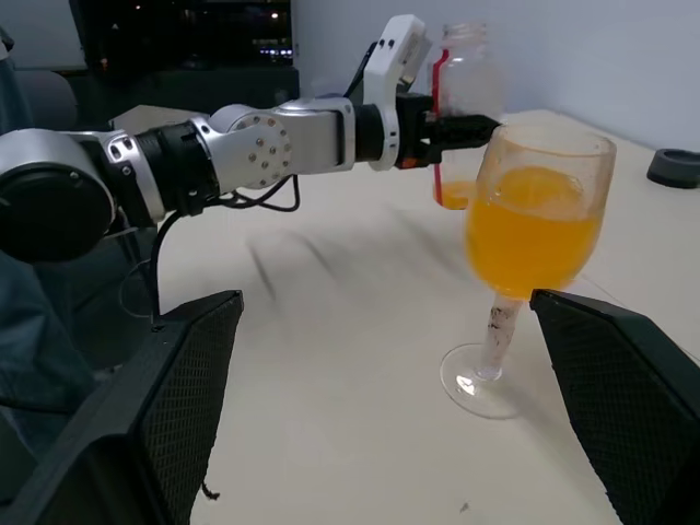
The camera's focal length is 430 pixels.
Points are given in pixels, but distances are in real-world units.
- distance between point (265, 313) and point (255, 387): 71 mm
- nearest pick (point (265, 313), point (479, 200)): point (479, 200)
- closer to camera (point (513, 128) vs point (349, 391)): point (513, 128)
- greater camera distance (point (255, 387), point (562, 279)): point (255, 387)
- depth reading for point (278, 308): 335 mm
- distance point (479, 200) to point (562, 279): 54 mm
